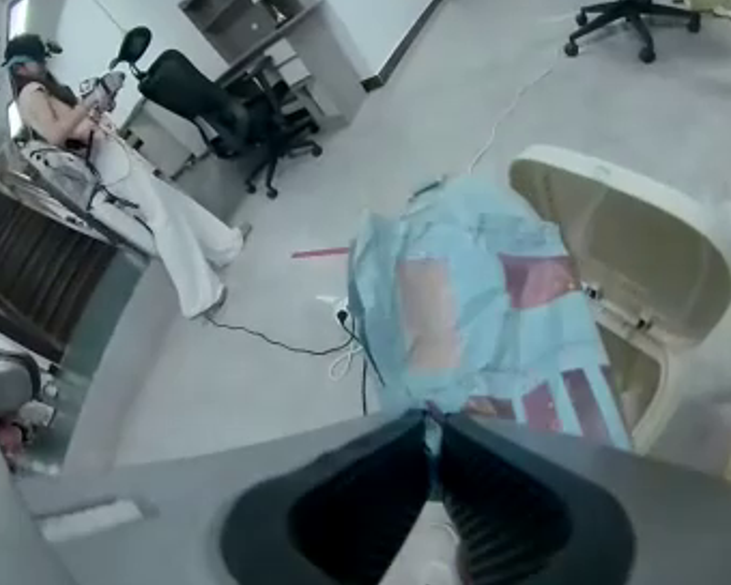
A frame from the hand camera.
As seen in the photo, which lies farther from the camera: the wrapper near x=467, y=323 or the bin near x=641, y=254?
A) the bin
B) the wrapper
A)
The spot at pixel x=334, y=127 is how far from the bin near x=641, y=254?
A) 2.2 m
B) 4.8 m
A)
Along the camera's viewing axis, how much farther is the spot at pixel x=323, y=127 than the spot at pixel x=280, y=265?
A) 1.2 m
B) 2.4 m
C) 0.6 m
C)
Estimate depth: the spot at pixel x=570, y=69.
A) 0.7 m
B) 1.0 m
B)
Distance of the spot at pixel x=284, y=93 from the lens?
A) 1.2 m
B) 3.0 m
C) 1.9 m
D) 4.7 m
C)
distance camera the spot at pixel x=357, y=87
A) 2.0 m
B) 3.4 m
A)
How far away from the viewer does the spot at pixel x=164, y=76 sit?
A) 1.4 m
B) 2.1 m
A)
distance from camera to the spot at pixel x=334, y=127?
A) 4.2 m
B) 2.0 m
B)
